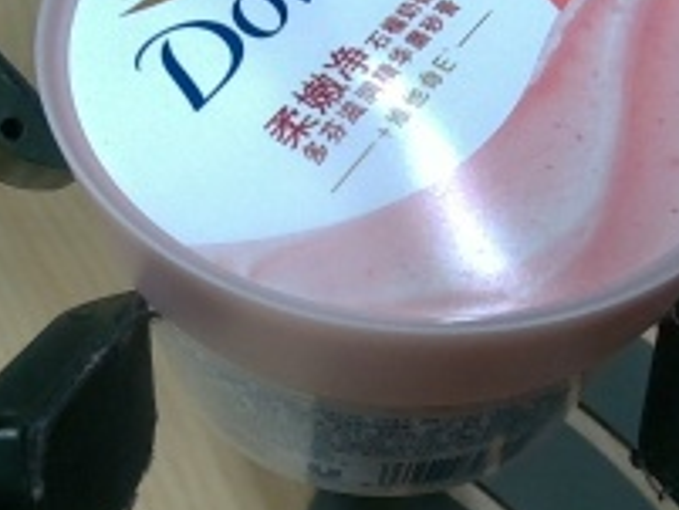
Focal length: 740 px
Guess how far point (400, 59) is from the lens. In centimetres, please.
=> 7.9
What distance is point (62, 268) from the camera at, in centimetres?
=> 24.2
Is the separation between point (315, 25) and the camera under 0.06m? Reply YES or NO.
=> NO
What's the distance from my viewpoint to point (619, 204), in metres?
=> 0.071
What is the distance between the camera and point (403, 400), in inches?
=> 2.9
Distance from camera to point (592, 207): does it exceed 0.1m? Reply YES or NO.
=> NO
